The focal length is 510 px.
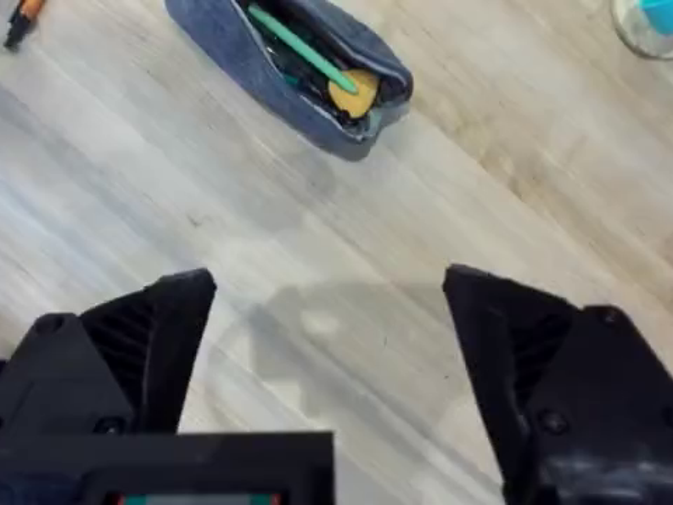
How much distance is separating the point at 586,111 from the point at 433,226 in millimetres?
182

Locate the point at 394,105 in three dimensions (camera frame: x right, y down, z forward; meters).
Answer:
(0.050, -0.126, 0.439)

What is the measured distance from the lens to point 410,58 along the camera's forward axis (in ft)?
1.552

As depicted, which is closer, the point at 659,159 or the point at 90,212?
the point at 90,212

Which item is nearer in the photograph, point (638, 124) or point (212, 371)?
point (212, 371)

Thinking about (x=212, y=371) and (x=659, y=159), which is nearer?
(x=212, y=371)

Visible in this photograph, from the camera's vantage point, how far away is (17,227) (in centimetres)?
44.6

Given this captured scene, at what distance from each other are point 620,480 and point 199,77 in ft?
1.472

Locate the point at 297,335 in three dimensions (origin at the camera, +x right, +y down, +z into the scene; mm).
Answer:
(-35, 75, 461)

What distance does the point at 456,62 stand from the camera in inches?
18.74

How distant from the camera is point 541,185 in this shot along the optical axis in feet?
1.572

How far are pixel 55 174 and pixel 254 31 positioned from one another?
8.76 inches

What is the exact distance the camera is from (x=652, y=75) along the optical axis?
48.9cm

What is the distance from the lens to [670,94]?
0.490m

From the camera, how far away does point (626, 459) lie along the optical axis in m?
0.104

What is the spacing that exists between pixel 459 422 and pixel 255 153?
0.306 m

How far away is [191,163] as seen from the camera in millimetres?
458

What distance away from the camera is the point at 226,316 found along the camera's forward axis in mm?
457

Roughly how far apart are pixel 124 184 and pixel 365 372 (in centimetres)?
27.4

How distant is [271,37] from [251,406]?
0.321m

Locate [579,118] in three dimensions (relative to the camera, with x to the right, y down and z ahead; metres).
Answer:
(0.228, -0.126, 0.483)
